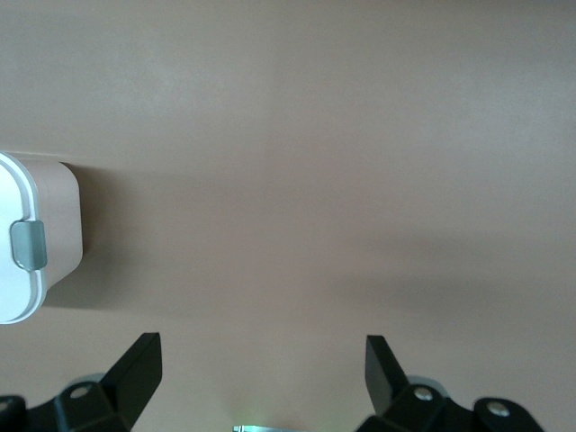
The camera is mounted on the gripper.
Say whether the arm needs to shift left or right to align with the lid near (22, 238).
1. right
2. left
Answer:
2
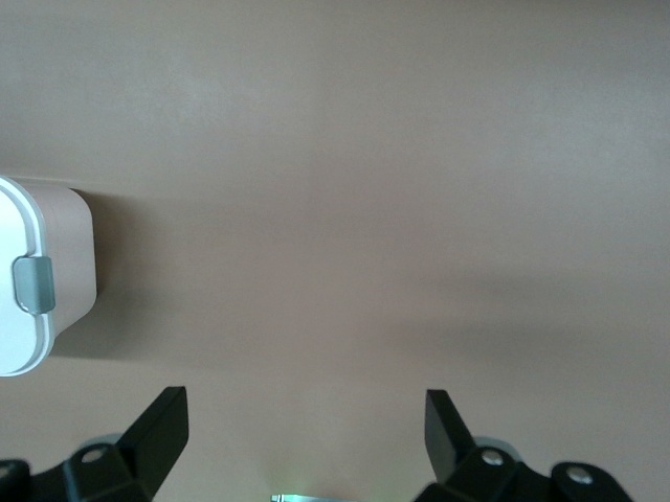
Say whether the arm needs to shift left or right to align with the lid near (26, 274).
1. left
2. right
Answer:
1
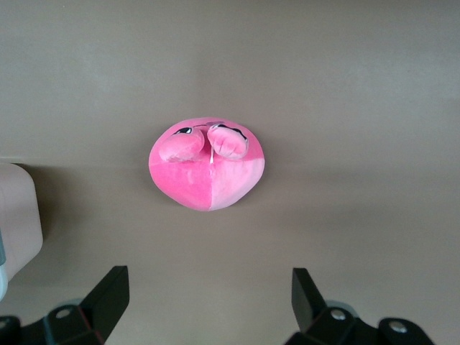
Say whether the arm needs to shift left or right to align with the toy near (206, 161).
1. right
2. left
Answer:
2
